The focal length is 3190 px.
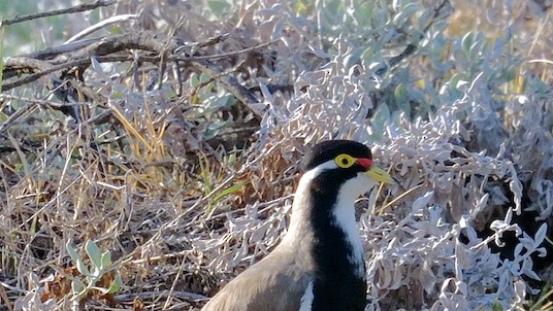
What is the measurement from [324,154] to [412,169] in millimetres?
950

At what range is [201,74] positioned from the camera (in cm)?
1008

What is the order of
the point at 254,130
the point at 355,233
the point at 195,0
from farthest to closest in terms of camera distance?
the point at 195,0
the point at 254,130
the point at 355,233

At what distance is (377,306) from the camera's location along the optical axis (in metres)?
8.77

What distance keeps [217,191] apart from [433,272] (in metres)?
0.66

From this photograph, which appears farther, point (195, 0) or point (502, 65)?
point (195, 0)

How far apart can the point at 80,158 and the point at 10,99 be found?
338 millimetres

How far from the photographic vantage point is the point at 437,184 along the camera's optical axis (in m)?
9.01

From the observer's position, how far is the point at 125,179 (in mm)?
9036

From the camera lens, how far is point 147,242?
8.77 meters

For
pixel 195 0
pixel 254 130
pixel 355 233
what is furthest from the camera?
pixel 195 0

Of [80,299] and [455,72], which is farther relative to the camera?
[455,72]

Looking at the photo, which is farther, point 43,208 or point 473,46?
point 473,46

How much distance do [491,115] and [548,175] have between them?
1.24 feet

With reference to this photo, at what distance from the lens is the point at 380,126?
9.45 metres

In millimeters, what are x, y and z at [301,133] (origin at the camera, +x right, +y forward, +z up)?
(71, 9003, 63)

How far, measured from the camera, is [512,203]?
404 inches

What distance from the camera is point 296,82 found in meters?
9.26

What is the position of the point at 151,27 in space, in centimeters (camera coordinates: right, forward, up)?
(-41, 1045, 42)

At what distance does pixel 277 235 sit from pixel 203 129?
1.03m

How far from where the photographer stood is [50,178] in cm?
927

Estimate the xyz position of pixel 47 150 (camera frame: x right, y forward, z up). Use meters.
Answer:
(-0.67, 9.31, 0.01)

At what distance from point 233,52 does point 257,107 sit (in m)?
0.34
